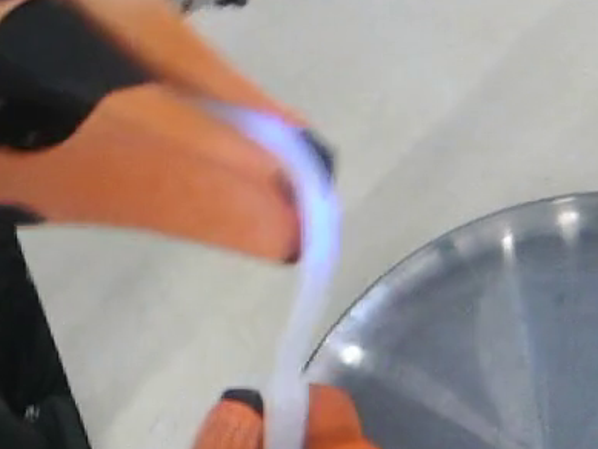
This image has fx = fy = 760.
Q: Now find how far the spot at pixel column 543, row 422 is from the spot at pixel column 112, row 272. Report lengths in cm.
A: Around 36.8cm, point to point.
Q: Which has the larger distance to the camera, the spot at pixel column 114, row 251 or the spot at pixel column 486, row 171?
A: The spot at pixel column 114, row 251 sits farther back.
Q: distance from camera to the spot at pixel column 220, row 420 (cm)?
A: It's roughly 10.1cm from the lens.
